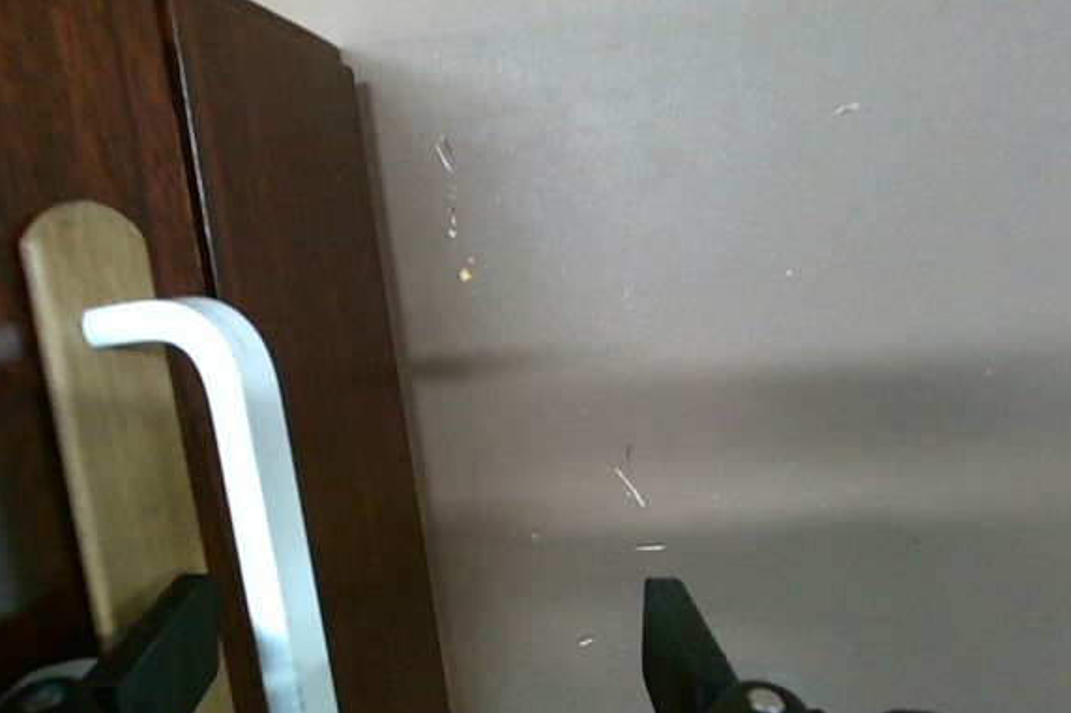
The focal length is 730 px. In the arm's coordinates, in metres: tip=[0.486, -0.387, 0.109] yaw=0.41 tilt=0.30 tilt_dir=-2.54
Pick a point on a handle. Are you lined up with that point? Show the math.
Handle: pixel (246, 483)
Spot straight below the gripper: (539, 440)
Offset right in the picture ≈ -0.022 m
Offset up in the picture ≈ 0.038 m, ignoring height (the point only appears below the landing spot because of the viewpoint)
Picture right, in the arm's axes = (cos(yaw), sin(yaw)) = (cos(0.41), sin(0.41)) = (0.917, 0.399)
Picture up, in the arm's axes = (-sin(yaw), cos(yaw)) = (-0.399, 0.917)
Move = offset right × picture right + offset up × picture up = -0.022 × (0.917, 0.399) + 0.038 × (-0.399, 0.917) = (-0.035, 0.026) m
New position = tip + move = (0.486, -0.387) + (-0.035, 0.026) = (0.451, -0.361) m
Distance to move = √((-0.035)² + 0.026²) = 0.044 m
Lined up (within 0.02 m)? 0.044 ≥ 0.02, so no
